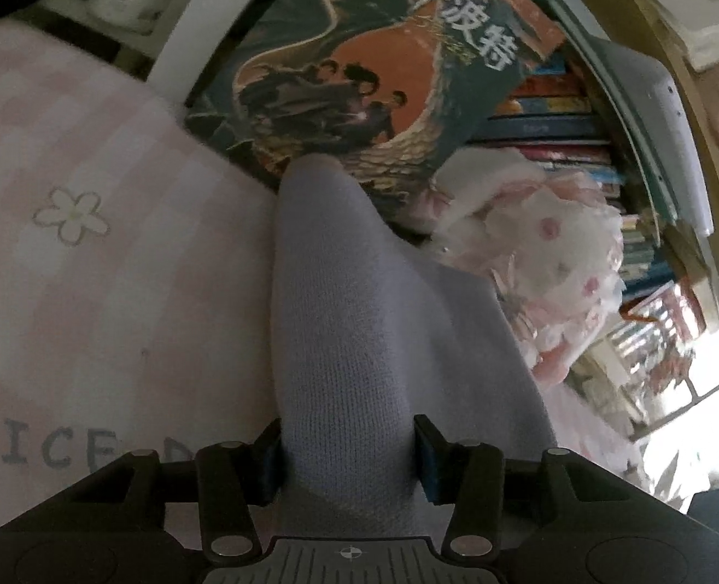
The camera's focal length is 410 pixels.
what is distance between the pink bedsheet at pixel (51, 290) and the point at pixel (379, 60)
approx 0.228 m

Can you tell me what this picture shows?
A black gripper has a greyish-lilac knitted cloth item between its jaws over a pink and white checked sheet, with a white and pink plush toy, an illustrated book cover and shelves of books behind it.

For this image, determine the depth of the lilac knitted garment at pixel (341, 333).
Roughly 0.132 m.

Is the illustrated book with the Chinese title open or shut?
It looks shut, with its illustrated cover showing.

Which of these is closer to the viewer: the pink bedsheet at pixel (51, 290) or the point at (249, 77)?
The pink bedsheet at pixel (51, 290) sits closer.

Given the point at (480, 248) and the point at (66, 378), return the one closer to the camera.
The point at (66, 378), by the look of it.

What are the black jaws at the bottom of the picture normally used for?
They are used for gripping and holding objects.

